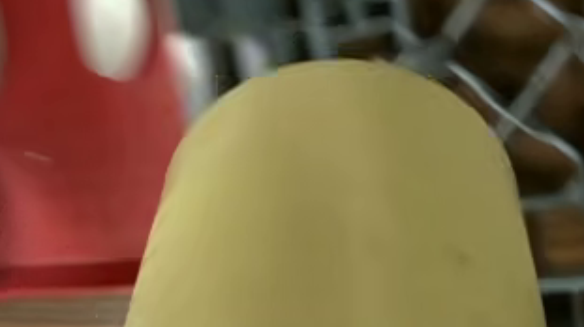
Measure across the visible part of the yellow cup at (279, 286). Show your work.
True size ≈ 5.7 cm
Opposite edges: (136, 286), (536, 286)
Size in the image = 536 - 136 = 400 px
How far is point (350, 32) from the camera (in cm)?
24.8
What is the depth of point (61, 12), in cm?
29.4
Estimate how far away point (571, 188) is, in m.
0.243
